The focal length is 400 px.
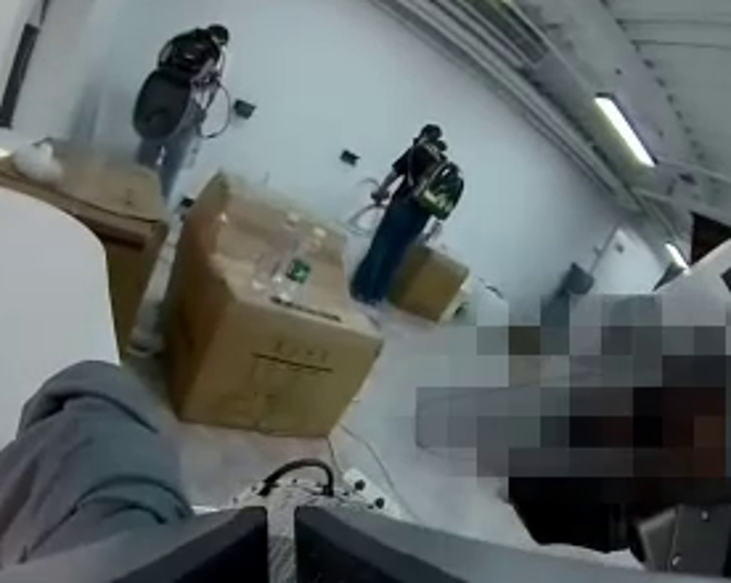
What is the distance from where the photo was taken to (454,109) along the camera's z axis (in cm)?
379.7

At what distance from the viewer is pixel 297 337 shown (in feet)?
3.51

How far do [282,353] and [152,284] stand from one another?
1.02 meters

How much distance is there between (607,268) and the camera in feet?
17.22

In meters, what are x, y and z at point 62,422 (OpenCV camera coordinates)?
(-0.230, 0.102, 0.241)

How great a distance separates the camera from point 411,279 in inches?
141.02

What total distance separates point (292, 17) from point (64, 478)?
11.858 feet

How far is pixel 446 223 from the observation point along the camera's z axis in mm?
4309

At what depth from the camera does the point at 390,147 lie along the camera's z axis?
371.5 cm

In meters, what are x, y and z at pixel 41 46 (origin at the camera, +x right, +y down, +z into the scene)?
(-1.449, -1.199, 1.319)

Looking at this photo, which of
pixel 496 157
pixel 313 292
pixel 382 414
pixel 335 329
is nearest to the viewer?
pixel 335 329

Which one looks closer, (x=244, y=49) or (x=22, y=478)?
(x=22, y=478)

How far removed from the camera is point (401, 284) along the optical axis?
3669mm

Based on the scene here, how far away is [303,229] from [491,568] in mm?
1052

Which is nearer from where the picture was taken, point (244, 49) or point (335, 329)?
point (335, 329)

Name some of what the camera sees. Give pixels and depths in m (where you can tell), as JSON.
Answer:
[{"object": "cloth", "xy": [78, 465], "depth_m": 0.212}, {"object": "basket", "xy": [303, 486]}]

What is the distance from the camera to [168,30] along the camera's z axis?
252.6 centimetres

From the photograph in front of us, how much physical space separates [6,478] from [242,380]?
2.720 feet
